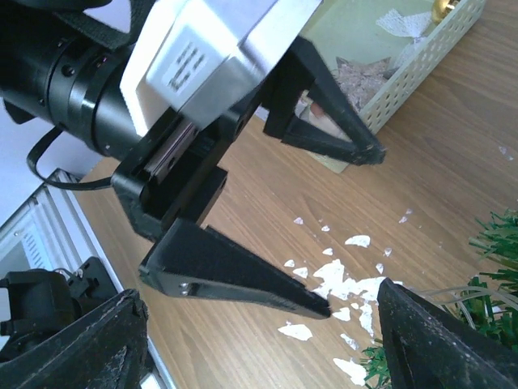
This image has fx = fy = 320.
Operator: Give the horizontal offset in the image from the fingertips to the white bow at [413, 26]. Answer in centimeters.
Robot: Right by 19.6 centimetres.
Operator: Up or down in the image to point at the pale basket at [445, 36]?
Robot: Up.
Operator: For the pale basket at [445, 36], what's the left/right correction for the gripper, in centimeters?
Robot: Right by 20.2 centimetres.
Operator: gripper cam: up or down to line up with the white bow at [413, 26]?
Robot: Up.
